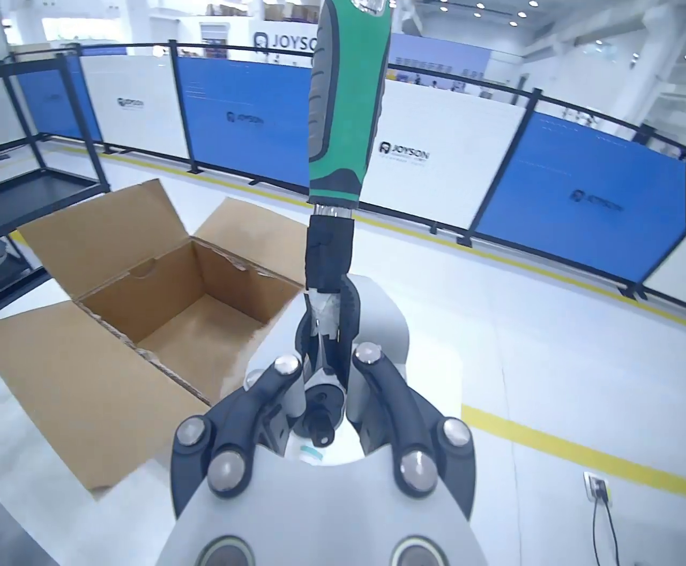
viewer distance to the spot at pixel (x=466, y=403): 1.171 meters.
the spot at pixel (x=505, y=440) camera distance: 1.051 meters.
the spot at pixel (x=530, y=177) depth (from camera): 1.957 meters.
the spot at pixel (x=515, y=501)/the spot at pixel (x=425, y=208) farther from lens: The spot at pixel (x=425, y=208).
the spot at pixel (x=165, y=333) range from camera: 0.512 meters.
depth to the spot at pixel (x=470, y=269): 2.043 meters.
